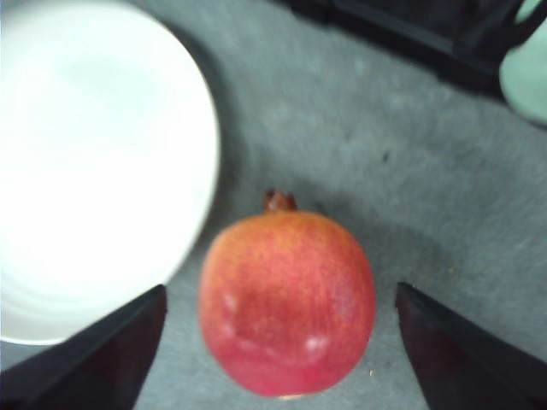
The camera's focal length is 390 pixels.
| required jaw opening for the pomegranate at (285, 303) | 0.075 m |
